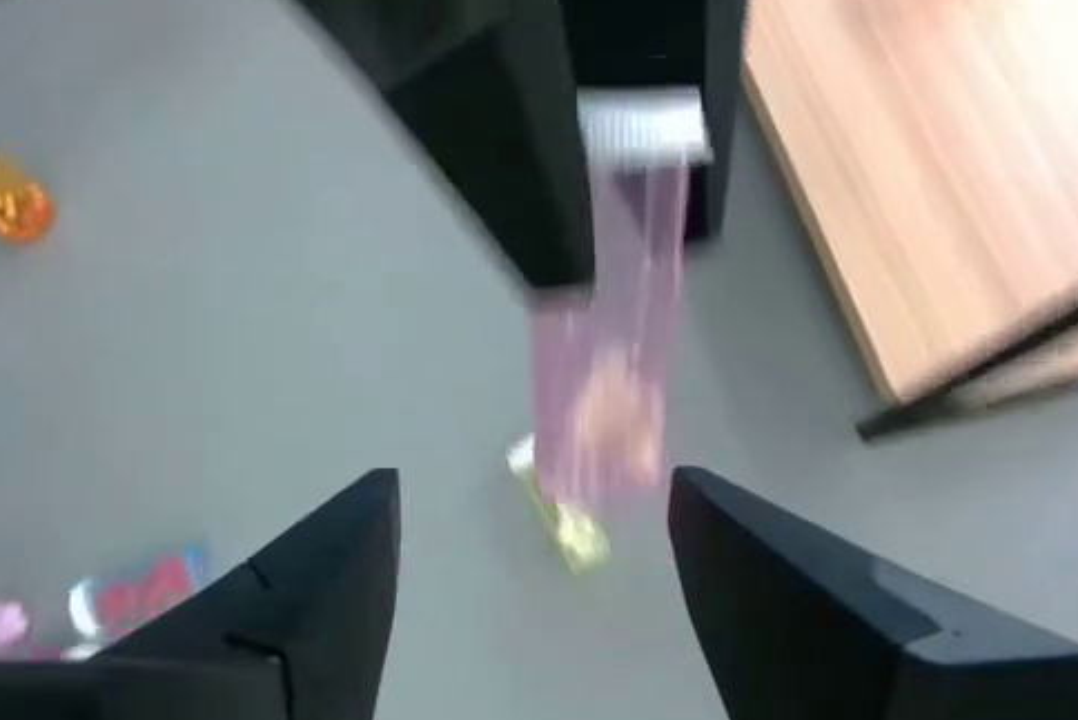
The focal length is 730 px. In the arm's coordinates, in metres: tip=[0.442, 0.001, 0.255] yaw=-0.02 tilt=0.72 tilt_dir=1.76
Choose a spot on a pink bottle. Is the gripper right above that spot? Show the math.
Pink bottle: at (615, 322)
Going straight down, the gripper lands at: (599, 598)
Gap right in the image: about 0.010 m
Gap up in the image: about 0.025 m
Image right, in the arm's axes = (cos(yaw), sin(yaw)) = (cos(-0.02), sin(-0.02)) = (1.000, -0.020)
Image up, in the arm's axes = (-sin(yaw), cos(yaw)) = (0.020, 1.000)
Move = gap right * image right + gap up * image up = 0.010 * (1.000, -0.020) + 0.025 * (0.020, 1.000) = (0.011, 0.025) m
New position = tip + move = (0.442, 0.001) + (0.011, 0.025) = (0.453, 0.026) m
Distance to move = sqrt(0.011^2 + 0.025^2) = 0.027 m
Lined up (within 0.02 m)? 0.027 >= 0.02, so no
